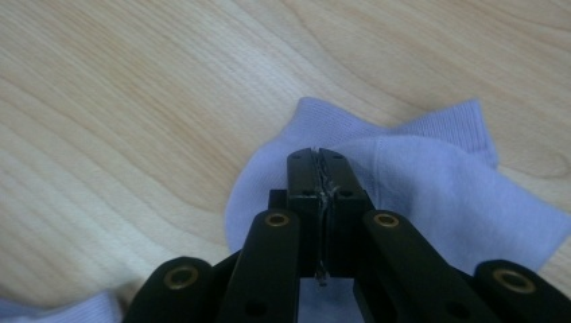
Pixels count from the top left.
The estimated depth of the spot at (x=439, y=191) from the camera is 9.0 cm.
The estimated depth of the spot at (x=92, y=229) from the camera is 11.4 cm.
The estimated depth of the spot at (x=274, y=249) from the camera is 6.1 cm.
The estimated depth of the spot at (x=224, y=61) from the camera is 12.8 cm.
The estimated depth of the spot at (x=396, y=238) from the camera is 6.3 cm.
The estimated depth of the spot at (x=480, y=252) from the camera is 9.0 cm.
